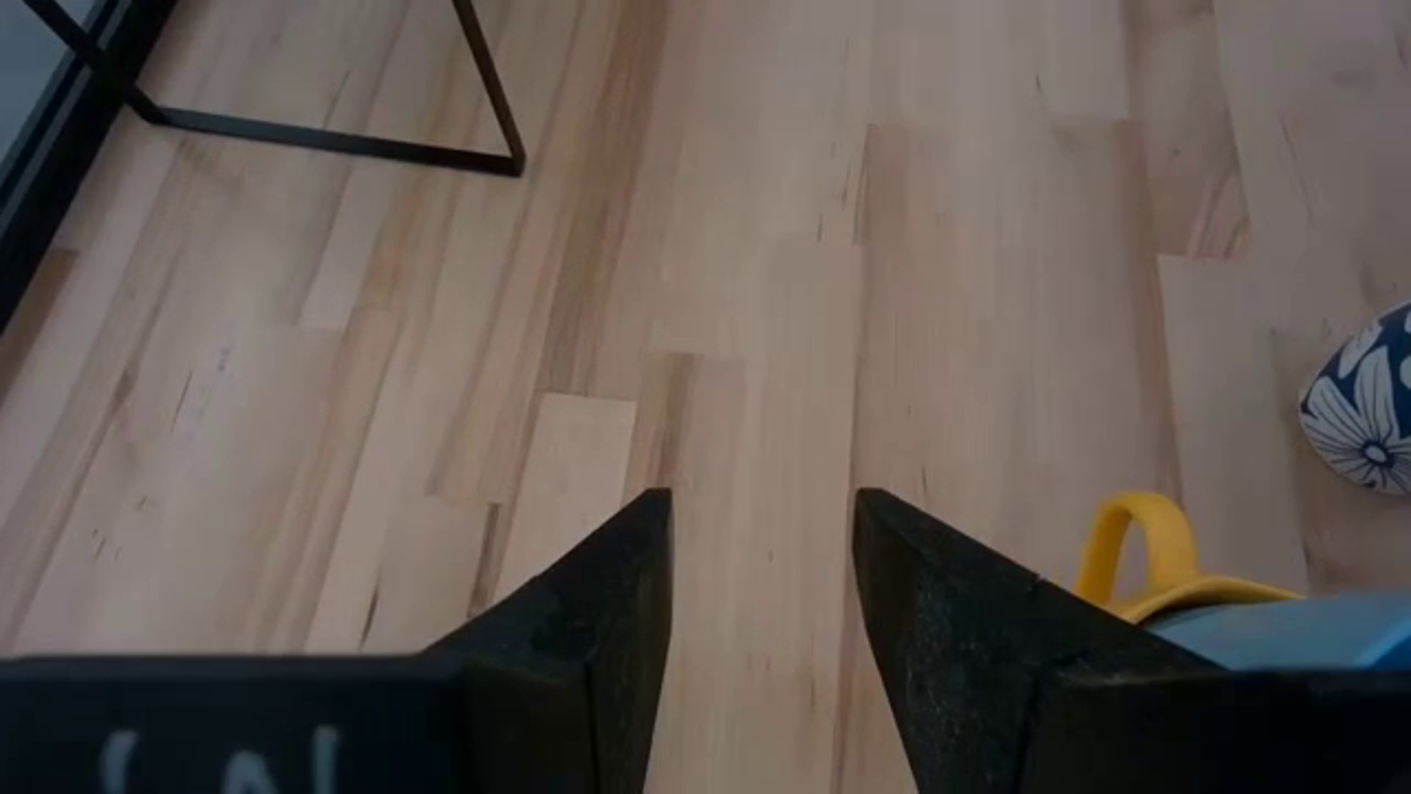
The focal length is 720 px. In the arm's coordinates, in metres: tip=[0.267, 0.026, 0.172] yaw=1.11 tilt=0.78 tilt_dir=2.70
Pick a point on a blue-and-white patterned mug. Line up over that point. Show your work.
Blue-and-white patterned mug: pixel (1354, 404)
Spot straight below the gripper: (748, 653)
Offset right in the image ≈ 0.238 m
Offset up in the image ≈ 0.088 m
Image right, in the arm's axes = (cos(yaw), sin(yaw)) = (cos(1.11), sin(1.11)) = (0.445, 0.896)
Image up, in the arm's axes = (-sin(yaw), cos(yaw)) = (-0.896, 0.445)
Move = offset right × image right + offset up × image up = 0.238 × (0.445, 0.896) + 0.088 × (-0.896, 0.445) = (0.027, 0.252) m
Target = tip + move = (0.267, 0.026) + (0.027, 0.252) = (0.294, 0.278) m
Distance to move = √(0.027² + 0.252²) = 0.253 m
Lined up already (within 0.02 m)? 0.253 ≥ 0.02, so no
